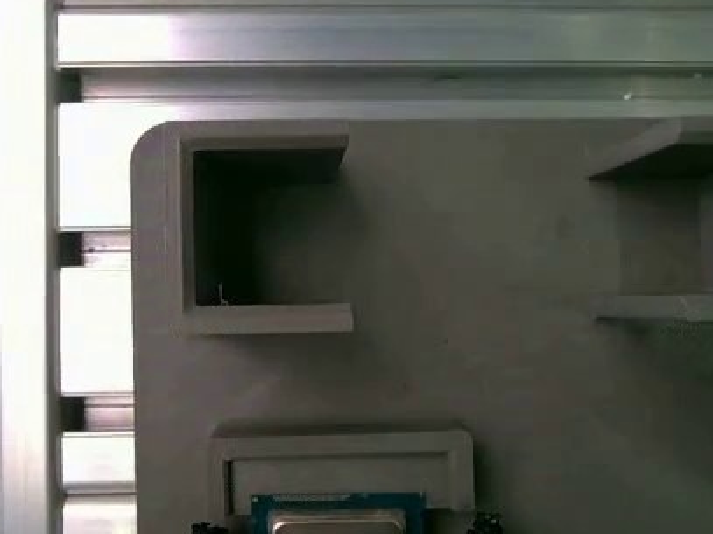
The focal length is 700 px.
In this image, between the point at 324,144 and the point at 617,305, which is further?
the point at 617,305

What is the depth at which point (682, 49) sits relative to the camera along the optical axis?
18.0cm

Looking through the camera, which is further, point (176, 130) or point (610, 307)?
point (610, 307)

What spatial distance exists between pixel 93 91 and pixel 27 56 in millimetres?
17

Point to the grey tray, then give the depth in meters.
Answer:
(535, 373), 0.165 meters

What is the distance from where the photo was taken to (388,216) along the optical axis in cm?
16.3

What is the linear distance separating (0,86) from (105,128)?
2.7cm

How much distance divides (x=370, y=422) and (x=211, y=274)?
0.172 feet

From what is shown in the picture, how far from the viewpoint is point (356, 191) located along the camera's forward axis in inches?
6.40

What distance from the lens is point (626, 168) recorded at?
0.16 m

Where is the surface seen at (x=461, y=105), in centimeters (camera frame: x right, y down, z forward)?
(2.6, -4.0, 17.4)

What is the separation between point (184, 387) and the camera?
15.7 centimetres

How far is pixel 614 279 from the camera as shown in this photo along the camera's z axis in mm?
168

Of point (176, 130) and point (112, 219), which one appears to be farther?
point (112, 219)

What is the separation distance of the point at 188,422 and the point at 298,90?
84mm

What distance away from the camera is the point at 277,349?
0.522ft

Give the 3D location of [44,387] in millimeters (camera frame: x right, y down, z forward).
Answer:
(-74, 29, 160)

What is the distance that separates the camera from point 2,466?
15.8cm
